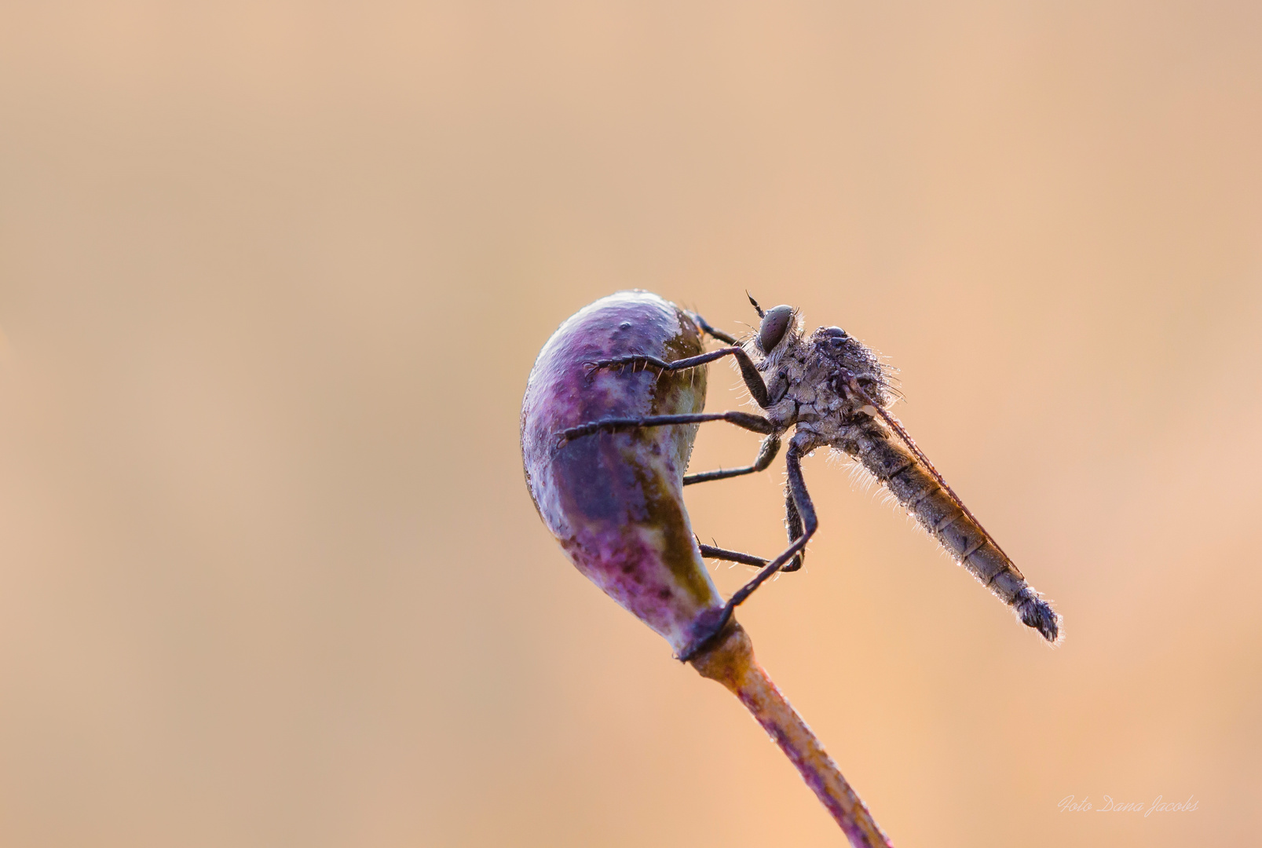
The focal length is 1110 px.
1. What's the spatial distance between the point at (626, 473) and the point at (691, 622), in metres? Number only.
0.007
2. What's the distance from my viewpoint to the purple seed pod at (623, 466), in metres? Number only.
0.046
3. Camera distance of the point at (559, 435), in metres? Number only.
0.047
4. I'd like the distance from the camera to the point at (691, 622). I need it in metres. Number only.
0.044
